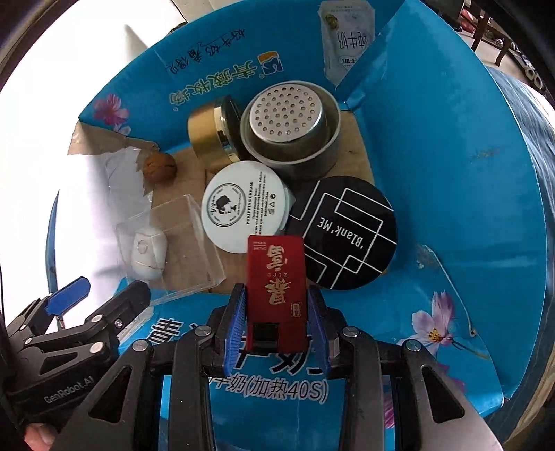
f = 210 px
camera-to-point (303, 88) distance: 4.5 inches
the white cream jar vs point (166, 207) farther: point (166, 207)
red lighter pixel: (276, 273)
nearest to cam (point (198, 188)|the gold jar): the gold jar
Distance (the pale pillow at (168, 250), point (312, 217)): no pale pillow in view
